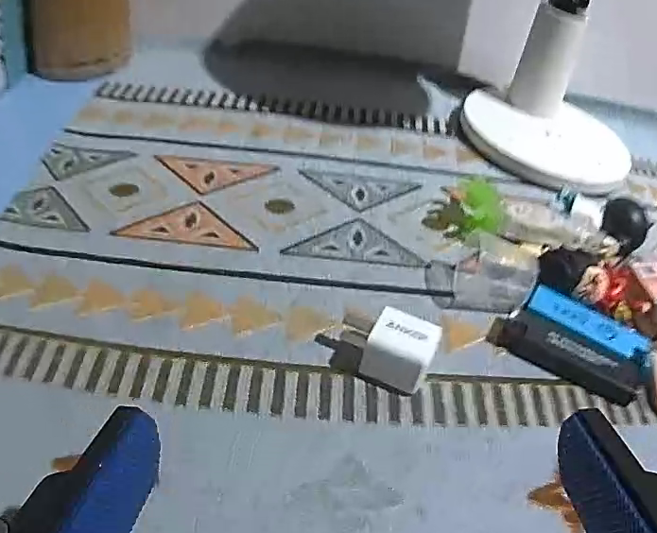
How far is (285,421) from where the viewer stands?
243 mm

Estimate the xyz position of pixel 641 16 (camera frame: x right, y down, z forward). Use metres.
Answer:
(0.308, -0.248, 0.478)

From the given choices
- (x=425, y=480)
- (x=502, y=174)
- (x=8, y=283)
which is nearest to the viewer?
(x=425, y=480)

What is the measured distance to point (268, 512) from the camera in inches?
8.26

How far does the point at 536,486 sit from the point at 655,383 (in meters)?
0.100

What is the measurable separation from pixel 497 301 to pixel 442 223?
2.92 inches

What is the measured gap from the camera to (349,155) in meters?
0.414

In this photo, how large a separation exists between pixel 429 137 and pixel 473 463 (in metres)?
0.288

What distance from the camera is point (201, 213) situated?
1.124 ft

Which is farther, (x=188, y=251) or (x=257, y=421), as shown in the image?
(x=188, y=251)

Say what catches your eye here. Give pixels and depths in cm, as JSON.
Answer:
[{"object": "white charger cube", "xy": [400, 349], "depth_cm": 24.9}, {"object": "blue-and-black box", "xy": [577, 343], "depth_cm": 28.4}, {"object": "pencil cup", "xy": [77, 8], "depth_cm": 41.7}]

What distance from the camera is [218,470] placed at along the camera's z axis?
8.70 inches

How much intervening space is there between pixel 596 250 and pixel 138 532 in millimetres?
300

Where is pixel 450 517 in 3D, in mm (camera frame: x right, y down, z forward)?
(49, 102, 217)

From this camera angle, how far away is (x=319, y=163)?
0.402 meters

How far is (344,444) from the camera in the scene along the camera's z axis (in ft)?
0.782

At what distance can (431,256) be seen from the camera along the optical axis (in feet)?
1.122

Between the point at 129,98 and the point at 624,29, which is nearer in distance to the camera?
the point at 129,98
